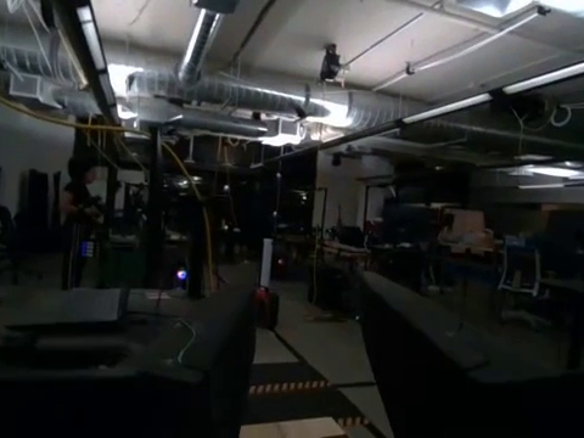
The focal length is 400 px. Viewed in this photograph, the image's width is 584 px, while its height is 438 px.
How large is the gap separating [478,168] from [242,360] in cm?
592.7

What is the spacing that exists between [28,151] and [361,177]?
13.935ft

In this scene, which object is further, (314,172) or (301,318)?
(314,172)

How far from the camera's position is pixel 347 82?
4673mm

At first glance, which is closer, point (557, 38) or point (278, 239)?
point (557, 38)

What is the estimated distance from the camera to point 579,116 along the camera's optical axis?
4751 mm

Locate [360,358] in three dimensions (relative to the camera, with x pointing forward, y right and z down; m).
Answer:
(3.359, 0.576, 1.176)

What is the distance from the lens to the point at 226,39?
3.918m

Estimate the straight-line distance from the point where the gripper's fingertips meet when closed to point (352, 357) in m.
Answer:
3.483

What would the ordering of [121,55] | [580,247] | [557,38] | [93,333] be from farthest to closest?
1. [121,55]
2. [557,38]
3. [580,247]
4. [93,333]

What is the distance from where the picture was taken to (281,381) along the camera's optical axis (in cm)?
262.7

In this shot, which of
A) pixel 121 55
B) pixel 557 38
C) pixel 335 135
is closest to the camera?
pixel 557 38

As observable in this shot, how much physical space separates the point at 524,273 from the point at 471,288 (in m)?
0.603

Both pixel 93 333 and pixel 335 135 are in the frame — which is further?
pixel 335 135

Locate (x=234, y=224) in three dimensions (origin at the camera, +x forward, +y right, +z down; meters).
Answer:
(5.359, -0.791, 0.074)

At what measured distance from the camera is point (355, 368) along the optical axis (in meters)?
3.142

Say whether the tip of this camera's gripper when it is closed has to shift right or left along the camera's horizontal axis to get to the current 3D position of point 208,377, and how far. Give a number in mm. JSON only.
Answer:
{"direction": "left", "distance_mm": 17}

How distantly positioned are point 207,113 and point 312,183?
1.685m

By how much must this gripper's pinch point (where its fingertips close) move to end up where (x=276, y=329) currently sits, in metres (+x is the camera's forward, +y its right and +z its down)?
(3.745, -0.158, 1.055)

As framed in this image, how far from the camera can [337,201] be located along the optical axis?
5.489 metres

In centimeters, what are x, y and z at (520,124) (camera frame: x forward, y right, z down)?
(495.3, 278.6, -115.5)

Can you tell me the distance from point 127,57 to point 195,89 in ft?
2.516

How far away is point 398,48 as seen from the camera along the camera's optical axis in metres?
3.836

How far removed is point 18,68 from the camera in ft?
13.215

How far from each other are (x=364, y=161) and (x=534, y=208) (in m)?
2.182

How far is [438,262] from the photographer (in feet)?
15.766

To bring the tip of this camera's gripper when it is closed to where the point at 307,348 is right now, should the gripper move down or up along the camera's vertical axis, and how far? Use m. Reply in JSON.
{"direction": "down", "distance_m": 1.102}
